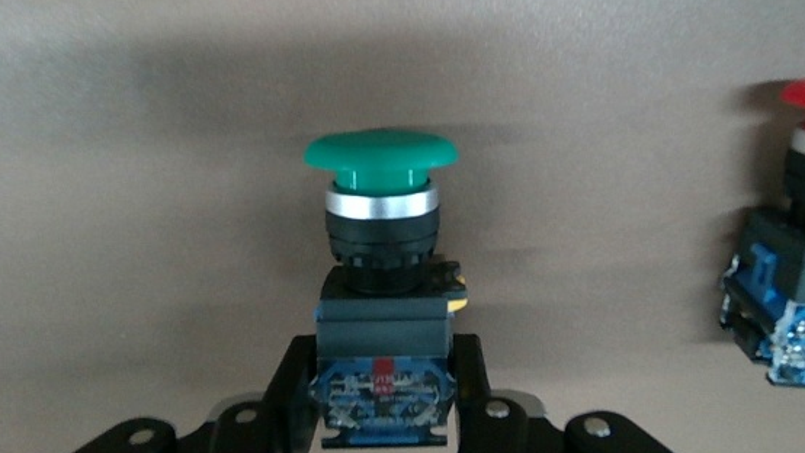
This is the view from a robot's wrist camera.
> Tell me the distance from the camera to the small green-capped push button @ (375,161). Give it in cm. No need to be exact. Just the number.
13
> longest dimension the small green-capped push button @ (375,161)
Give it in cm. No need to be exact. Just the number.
4
